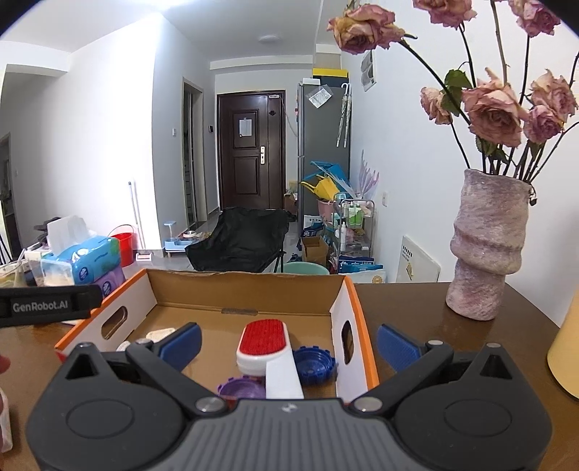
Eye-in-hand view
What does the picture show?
Black gripper jaws are in front of an open cardboard box of colourful items on a dark wooden table, with a vase of pink flowers to the right and a room with a dark door behind.

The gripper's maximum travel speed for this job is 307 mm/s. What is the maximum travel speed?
The maximum travel speed is 307 mm/s.

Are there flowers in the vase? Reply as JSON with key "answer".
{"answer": "yes"}

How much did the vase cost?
I can't tell the vase's price from the photo.

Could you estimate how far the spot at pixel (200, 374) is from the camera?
Its depth is about 28.9 cm.

